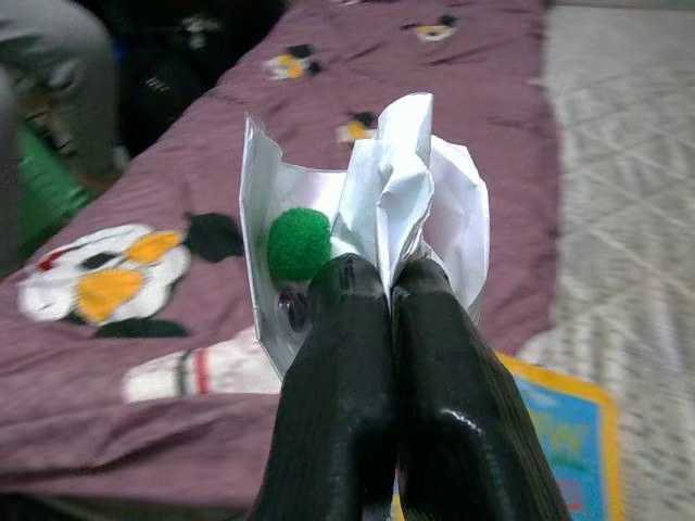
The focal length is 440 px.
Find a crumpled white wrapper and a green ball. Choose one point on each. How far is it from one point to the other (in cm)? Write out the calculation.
Crumpled white wrapper: pixel (418, 185), depth ≈ 8.8 cm
Green ball: pixel (297, 246), depth ≈ 10.3 cm
Difference in the image plane ≈ 2.8 cm
Depth difference = 10.3 - 8.8 = 1.5 cm
Total distance = √(difference in the image plane² + depth difference²) = √(2.8² + 1.5²) = 3.2 cm
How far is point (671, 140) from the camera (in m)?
0.71
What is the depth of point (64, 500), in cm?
36.7
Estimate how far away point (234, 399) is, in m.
0.36
